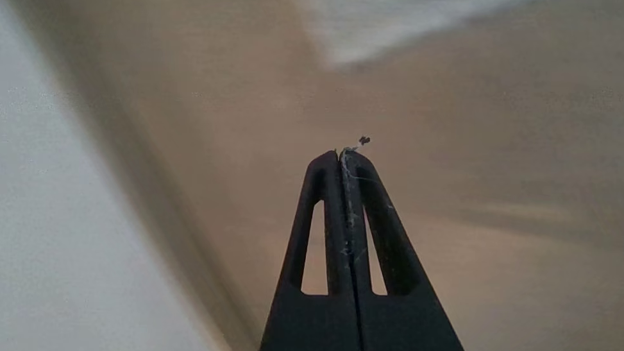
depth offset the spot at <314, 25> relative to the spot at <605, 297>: 5.0 cm.
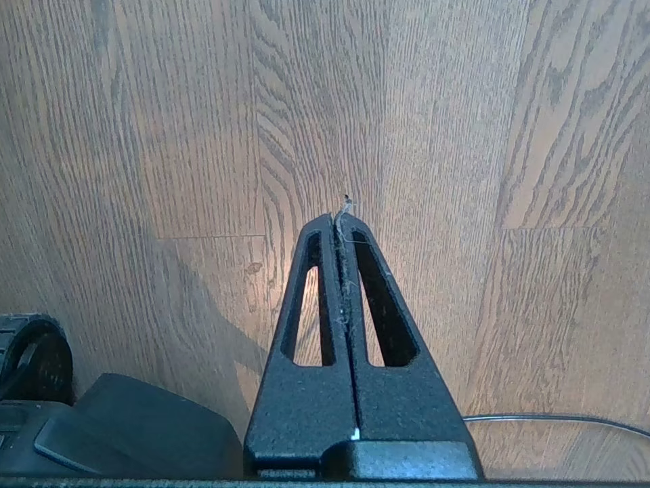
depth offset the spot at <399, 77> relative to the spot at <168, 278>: -7.8 cm.
